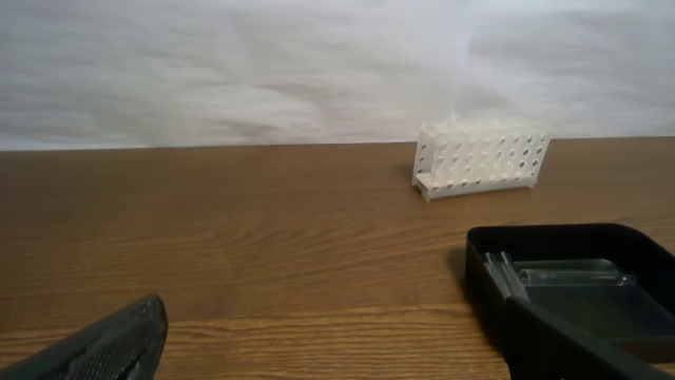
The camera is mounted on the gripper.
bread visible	NO
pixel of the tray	[575, 290]
